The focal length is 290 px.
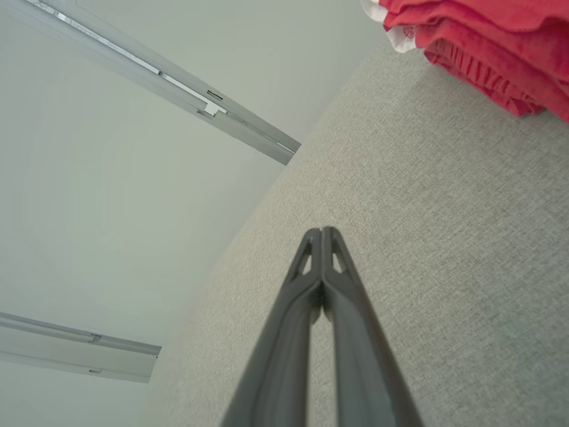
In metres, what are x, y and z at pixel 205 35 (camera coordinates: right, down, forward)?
(-0.146, -0.331, 0.550)

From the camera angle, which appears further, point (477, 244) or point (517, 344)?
point (477, 244)

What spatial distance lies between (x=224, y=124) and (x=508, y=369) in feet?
2.05

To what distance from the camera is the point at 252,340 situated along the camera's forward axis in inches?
11.13

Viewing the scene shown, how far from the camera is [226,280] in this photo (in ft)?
1.39

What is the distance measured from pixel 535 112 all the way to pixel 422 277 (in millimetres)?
103

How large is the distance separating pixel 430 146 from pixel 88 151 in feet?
2.27

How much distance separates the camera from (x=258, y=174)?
0.72 meters

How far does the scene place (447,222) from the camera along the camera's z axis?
0.15m

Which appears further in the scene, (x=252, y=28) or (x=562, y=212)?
(x=252, y=28)

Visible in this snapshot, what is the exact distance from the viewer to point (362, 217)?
0.22 metres

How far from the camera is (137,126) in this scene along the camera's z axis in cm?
63.1

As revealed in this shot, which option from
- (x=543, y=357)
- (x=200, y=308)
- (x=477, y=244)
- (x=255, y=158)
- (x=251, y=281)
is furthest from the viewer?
(x=255, y=158)

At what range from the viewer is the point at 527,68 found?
0.358ft

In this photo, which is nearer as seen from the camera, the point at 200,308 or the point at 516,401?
the point at 516,401

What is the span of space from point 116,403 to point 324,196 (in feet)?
3.64

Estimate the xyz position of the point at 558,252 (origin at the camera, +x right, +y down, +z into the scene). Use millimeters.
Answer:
(112, 16, 108)

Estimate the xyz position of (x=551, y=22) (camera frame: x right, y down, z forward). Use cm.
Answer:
(9.4, -6.8, 9.1)

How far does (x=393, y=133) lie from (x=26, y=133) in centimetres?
71.6

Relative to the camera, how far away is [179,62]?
0.57 metres

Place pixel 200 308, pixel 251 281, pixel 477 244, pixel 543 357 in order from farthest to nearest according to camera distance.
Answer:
pixel 200 308
pixel 251 281
pixel 477 244
pixel 543 357

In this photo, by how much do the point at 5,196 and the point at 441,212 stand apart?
2.869 feet

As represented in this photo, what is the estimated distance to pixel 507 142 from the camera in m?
0.14
